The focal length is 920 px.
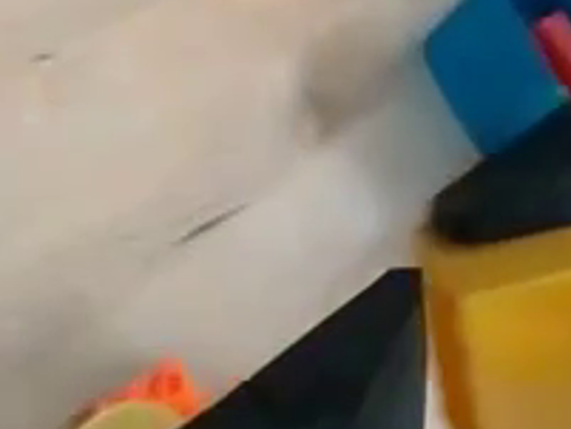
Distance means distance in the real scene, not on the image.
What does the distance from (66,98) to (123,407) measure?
144 millimetres

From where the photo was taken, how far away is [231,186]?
1.291ft

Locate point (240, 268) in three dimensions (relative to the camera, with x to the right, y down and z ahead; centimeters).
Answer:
(-1.6, 2.1, 38.0)

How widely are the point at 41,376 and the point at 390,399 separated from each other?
261 mm

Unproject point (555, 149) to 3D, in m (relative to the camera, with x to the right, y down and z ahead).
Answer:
(0.037, -0.009, 0.124)

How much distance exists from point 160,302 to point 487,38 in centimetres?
21.7

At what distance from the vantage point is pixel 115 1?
40.1 cm

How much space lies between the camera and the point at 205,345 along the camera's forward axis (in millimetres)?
360

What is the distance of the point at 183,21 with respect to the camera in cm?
41.5

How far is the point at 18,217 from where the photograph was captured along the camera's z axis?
345 mm

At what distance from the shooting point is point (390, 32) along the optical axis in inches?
18.99

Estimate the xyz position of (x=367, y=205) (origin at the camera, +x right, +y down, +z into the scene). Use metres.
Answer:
(0.039, -0.004, 0.427)

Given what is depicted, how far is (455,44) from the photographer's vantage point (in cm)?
47.3

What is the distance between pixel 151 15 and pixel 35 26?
0.05 meters

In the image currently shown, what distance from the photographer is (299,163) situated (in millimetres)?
417

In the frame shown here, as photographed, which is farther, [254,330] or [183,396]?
[254,330]

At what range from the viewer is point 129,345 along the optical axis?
0.35 m

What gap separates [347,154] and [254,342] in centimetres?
10.7

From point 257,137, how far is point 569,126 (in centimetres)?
28.7
